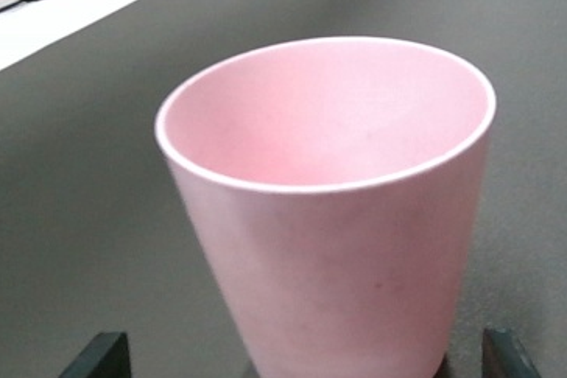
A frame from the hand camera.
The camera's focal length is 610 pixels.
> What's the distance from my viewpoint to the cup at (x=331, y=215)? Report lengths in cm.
~11.1 centimetres
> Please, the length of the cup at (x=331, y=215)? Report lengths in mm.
~98 millimetres
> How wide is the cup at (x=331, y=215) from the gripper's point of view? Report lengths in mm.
~66 millimetres
